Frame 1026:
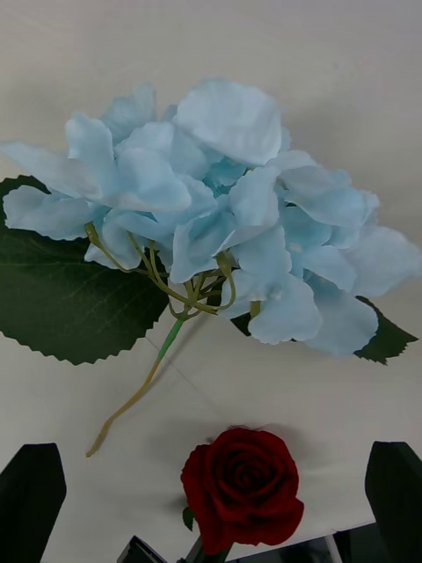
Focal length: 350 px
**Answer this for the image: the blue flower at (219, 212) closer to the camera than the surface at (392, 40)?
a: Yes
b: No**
a

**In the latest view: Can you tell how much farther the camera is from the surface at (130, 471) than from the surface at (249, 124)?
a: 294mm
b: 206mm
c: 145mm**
b

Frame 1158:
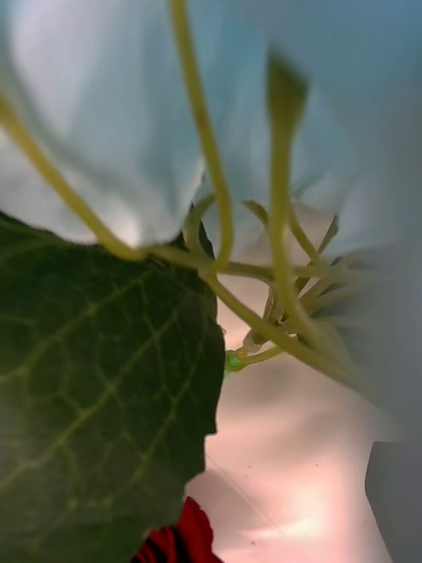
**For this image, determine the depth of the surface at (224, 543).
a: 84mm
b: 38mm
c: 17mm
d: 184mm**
d

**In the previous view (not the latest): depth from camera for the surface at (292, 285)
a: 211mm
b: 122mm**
b

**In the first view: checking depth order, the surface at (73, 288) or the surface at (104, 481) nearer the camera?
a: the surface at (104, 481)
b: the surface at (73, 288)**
b

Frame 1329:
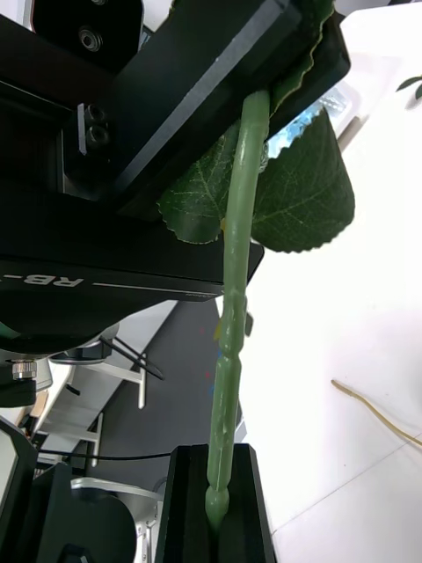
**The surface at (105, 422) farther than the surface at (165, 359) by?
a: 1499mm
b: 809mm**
b

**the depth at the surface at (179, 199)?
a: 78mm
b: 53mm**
a

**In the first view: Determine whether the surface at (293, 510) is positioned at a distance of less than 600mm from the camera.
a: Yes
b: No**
a

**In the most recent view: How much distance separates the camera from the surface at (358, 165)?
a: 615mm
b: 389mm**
a

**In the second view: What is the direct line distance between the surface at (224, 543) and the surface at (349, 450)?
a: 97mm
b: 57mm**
a

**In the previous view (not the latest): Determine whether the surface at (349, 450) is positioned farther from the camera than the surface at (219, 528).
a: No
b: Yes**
a

